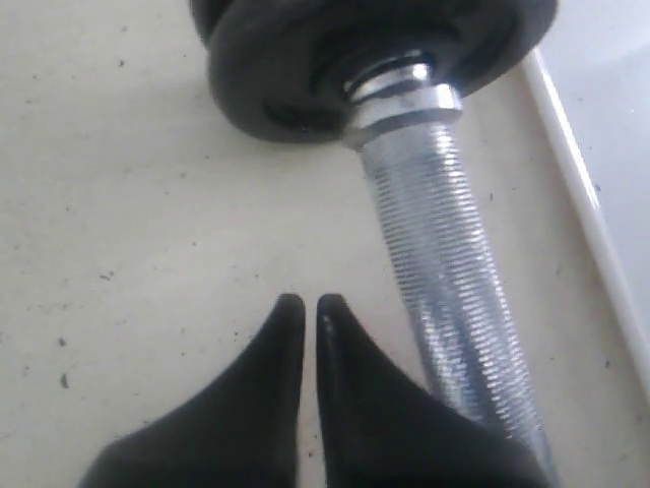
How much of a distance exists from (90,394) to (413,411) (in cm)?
10.1

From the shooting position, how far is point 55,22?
0.498ft

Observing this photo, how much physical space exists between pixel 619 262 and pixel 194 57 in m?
0.175

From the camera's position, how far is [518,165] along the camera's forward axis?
0.636ft

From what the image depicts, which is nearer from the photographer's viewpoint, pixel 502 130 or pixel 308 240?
pixel 308 240

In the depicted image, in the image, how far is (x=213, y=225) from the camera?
155mm

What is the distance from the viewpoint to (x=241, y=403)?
2.97 inches

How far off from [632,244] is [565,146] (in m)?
0.047

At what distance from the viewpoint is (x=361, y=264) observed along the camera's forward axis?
167mm

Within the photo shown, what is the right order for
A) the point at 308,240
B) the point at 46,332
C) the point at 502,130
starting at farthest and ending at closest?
1. the point at 502,130
2. the point at 308,240
3. the point at 46,332

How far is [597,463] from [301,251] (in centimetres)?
13.1

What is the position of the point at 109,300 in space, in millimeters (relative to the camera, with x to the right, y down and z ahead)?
(-60, 22, 142)

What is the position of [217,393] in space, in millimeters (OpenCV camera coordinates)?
(-16, 27, 78)

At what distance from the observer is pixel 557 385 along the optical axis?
0.181 m

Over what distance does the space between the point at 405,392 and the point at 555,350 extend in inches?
5.04

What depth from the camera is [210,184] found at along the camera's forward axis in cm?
15.7

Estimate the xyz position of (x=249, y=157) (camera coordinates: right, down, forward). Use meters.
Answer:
(-0.024, -0.021, 0.162)

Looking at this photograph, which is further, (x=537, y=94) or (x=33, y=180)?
(x=537, y=94)

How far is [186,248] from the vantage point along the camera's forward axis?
0.151 m

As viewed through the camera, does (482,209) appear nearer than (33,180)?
No

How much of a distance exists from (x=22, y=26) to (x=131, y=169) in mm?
52

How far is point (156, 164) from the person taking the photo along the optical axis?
0.153m

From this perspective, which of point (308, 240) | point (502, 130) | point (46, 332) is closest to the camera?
point (46, 332)
